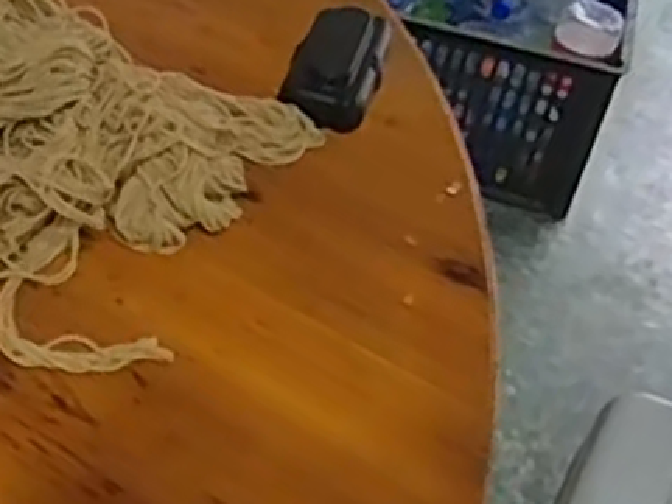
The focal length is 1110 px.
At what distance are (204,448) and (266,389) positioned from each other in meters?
0.044

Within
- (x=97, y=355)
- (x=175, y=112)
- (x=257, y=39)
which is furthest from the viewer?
(x=257, y=39)

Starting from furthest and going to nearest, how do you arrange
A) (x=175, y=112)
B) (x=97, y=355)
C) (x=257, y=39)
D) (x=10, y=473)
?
(x=257, y=39) > (x=175, y=112) > (x=97, y=355) > (x=10, y=473)

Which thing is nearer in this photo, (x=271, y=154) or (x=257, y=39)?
(x=271, y=154)

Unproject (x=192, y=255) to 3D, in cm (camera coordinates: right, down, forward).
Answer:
(-7.2, 0.2, 55.0)

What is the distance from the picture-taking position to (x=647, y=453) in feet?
3.218

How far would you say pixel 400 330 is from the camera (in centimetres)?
54.5

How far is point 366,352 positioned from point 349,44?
0.732 feet

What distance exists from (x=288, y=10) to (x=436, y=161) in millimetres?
165

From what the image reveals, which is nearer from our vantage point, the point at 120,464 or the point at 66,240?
the point at 120,464

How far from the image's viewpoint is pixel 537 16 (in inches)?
65.96

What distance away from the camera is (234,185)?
1.895 feet

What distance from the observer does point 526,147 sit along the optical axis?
1736 millimetres

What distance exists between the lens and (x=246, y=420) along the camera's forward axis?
1.604ft

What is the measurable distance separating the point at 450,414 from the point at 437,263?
0.330 ft

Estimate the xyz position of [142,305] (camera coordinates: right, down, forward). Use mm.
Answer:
(-93, 26, 526)

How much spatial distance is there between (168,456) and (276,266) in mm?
128

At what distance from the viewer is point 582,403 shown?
1499 mm

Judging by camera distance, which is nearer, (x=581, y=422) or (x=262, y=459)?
(x=262, y=459)

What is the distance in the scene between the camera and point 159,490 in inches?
18.03

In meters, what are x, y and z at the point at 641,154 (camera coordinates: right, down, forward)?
(0.501, -0.163, 1.924)

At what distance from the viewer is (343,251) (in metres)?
0.581

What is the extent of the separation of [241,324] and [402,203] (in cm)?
13.0
